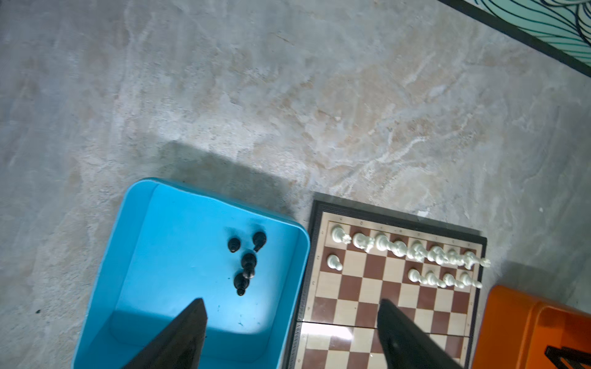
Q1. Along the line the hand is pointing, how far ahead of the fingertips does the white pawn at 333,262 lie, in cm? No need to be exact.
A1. I'd say 13 cm.

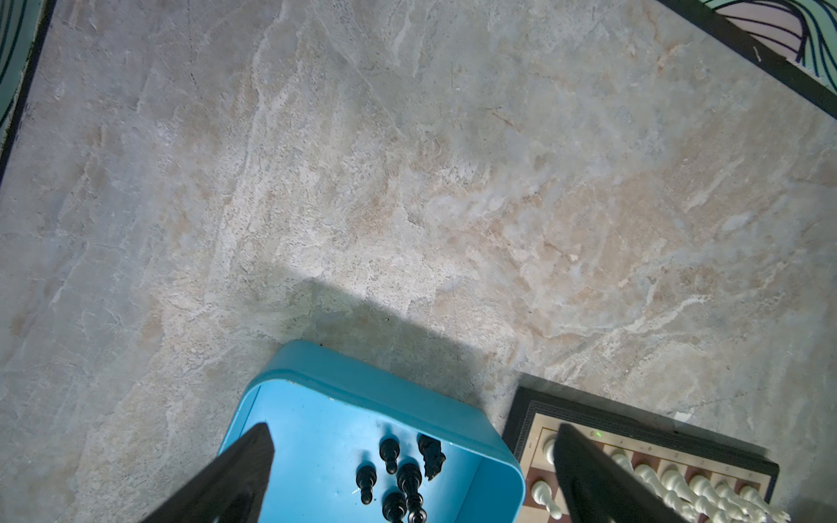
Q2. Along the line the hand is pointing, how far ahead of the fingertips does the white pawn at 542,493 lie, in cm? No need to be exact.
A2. I'd say 7 cm.

